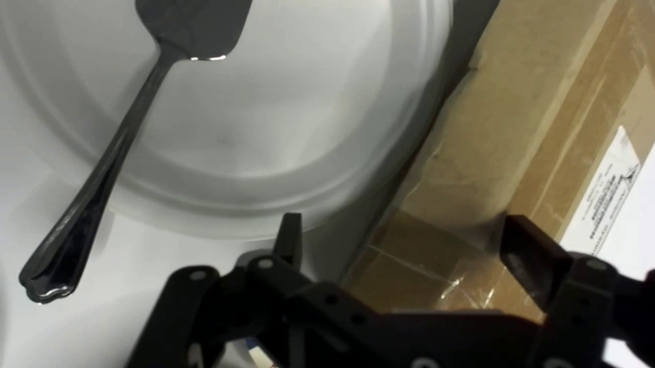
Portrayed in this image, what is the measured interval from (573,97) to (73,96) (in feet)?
0.73

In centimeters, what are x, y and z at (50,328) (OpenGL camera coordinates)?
(-13.1, -6.8, -17.7)

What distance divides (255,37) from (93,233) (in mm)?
118

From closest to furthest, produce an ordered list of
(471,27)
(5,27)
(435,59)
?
(5,27) < (435,59) < (471,27)

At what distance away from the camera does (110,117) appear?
172 mm

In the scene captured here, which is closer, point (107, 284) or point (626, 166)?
point (107, 284)

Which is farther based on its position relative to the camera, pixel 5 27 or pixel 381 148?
pixel 381 148

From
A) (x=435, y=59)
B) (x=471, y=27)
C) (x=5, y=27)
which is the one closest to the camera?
(x=5, y=27)

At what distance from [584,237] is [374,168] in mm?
121

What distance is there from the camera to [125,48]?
172mm

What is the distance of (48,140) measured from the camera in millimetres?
156

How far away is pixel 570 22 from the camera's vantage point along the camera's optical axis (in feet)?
0.55

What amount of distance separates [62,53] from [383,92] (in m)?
0.16

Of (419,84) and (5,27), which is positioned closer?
(5,27)

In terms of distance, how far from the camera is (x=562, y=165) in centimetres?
17.9

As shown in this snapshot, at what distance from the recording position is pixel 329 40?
0.20m

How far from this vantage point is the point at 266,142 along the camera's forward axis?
0.656 feet

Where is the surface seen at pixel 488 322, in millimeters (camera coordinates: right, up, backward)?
(39, -34, -92)

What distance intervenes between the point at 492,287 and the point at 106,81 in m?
0.20

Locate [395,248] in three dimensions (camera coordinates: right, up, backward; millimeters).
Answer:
(29, -28, -165)

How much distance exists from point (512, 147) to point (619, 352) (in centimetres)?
28.8

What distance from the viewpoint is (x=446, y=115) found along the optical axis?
17.4 cm

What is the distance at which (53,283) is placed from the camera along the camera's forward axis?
14.7 centimetres
